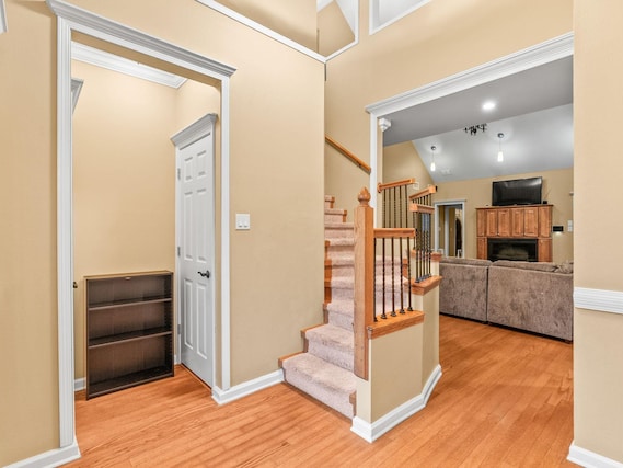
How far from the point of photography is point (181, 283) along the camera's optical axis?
332 cm

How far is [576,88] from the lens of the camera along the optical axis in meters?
1.78

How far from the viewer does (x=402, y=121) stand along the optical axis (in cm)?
443

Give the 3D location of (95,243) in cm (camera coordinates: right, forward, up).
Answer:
(-189, 295, -9)

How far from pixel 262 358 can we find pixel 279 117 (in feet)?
6.71

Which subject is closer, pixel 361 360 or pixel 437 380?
pixel 361 360

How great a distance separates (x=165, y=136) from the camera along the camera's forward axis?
3331 mm

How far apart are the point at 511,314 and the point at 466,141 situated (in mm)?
5185

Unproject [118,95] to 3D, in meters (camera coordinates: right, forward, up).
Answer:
(-1.74, 3.04, 1.25)

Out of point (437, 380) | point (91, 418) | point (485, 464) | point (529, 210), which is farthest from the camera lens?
point (529, 210)

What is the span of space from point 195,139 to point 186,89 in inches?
23.5

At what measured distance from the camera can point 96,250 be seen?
9.68 ft

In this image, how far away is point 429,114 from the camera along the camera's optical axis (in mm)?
4137

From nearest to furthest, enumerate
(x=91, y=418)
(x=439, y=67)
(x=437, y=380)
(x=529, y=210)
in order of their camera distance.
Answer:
(x=91, y=418)
(x=437, y=380)
(x=439, y=67)
(x=529, y=210)

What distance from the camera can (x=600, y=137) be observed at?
1.69 meters

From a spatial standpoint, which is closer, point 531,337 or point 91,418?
point 91,418

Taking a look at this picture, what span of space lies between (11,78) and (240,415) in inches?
94.7

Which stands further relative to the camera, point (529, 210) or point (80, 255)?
point (529, 210)

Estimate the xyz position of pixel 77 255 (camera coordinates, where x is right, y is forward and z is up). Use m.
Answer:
(-1.98, 2.85, -0.19)

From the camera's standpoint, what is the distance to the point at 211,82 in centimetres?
251

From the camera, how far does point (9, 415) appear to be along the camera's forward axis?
175 centimetres

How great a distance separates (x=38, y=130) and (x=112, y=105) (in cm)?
137

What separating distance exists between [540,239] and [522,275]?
15.5 ft
